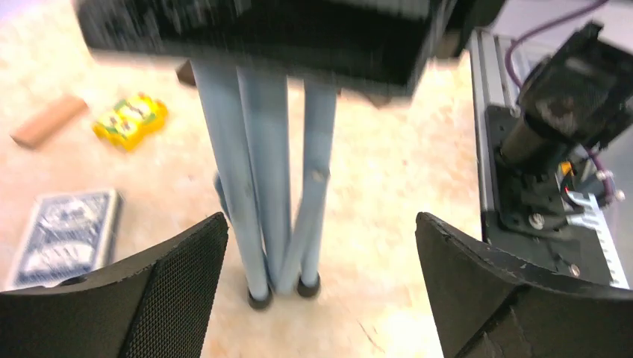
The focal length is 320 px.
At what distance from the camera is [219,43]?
0.268ft

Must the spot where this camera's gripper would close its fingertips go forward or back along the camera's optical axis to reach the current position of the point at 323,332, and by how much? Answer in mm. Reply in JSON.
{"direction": "forward", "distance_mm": 107}

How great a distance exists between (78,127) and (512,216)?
1.587ft

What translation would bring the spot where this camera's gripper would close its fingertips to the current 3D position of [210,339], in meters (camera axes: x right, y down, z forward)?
(-0.085, 0.104, 0.097)

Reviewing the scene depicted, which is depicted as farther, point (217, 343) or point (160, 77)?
point (160, 77)

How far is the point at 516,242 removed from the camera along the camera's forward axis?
316mm

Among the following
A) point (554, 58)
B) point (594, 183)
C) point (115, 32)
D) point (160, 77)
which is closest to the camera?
point (115, 32)

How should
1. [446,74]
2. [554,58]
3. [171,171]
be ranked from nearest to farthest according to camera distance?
[554,58], [171,171], [446,74]

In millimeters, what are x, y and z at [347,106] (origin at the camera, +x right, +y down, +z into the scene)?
(34, -96, 424)

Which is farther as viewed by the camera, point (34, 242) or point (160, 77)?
point (160, 77)

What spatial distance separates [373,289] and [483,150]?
23.0 centimetres

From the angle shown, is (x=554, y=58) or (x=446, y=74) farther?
(x=446, y=74)

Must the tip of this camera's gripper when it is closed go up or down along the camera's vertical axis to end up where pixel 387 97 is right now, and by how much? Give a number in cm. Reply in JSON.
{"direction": "up", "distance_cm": 4.2}

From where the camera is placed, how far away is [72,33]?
473 millimetres

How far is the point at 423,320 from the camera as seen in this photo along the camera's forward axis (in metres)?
0.269

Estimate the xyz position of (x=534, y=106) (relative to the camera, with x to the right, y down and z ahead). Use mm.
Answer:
(196, -67, 293)

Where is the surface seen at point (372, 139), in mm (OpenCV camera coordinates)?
(61, -48, 391)

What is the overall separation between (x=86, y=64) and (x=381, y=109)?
1.328 ft

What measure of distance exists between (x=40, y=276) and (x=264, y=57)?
0.279 m

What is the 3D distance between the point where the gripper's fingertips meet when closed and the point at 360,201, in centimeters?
19.1

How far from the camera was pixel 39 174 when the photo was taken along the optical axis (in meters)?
0.321

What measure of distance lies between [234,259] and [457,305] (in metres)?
0.221

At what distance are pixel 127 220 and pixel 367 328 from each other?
0.781 ft

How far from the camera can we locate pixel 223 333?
0.819 feet

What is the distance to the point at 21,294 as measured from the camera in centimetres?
4.6

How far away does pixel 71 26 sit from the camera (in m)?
0.486

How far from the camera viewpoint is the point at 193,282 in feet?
0.355
